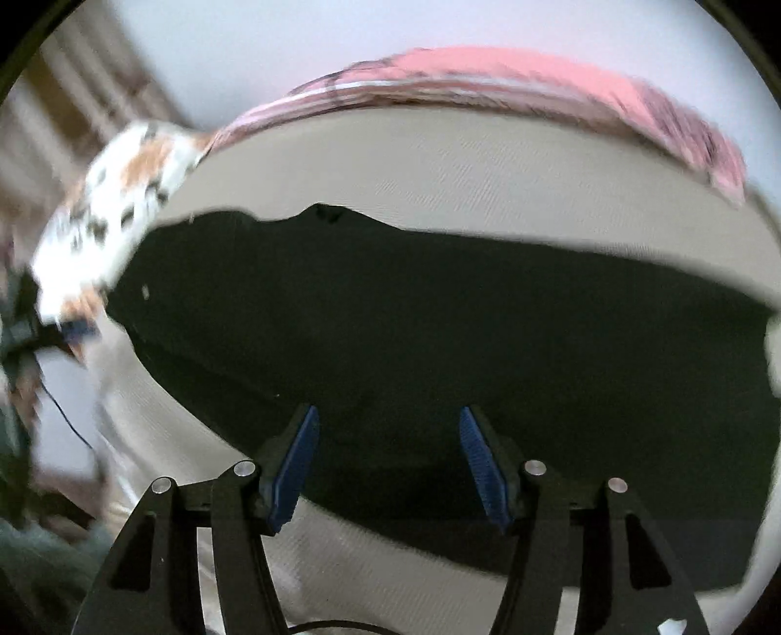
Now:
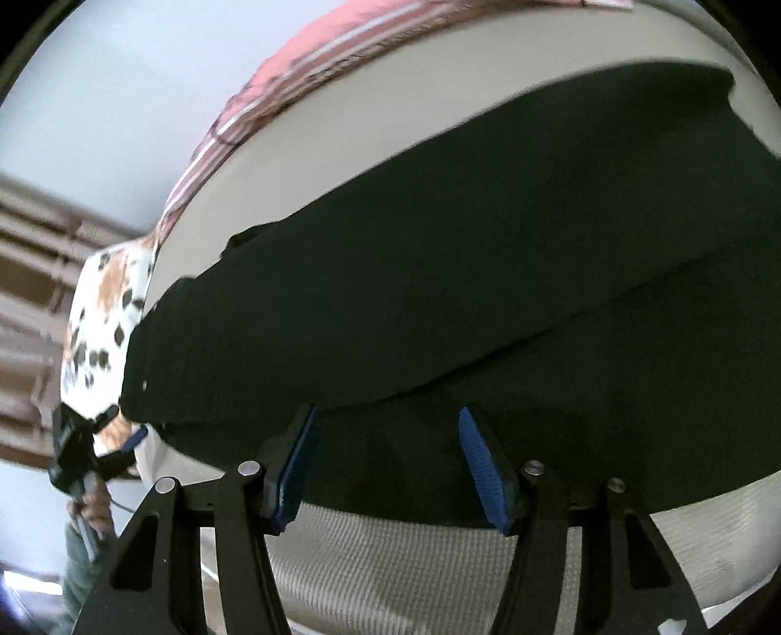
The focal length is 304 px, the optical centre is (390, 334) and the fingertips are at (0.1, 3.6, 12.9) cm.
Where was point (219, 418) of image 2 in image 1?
[218, 369]
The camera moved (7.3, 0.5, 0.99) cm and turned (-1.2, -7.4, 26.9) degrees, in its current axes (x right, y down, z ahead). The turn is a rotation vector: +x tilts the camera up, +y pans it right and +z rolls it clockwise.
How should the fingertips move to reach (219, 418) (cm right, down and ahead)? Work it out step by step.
Match in image 1: (218, 369)
Lens distortion: too large to triangulate
Estimated depth ≈ 21.2 cm
Right of the camera ≈ -13.9 cm
Down from the camera ≈ 6.8 cm
Offset = (right, down, depth) − fingertips = (-13.9, 6.8, 21.2) − (0.1, 3.6, 12.9) = (-14.0, 3.2, 8.3) cm
If I closed now, would that point be between the fingertips? no
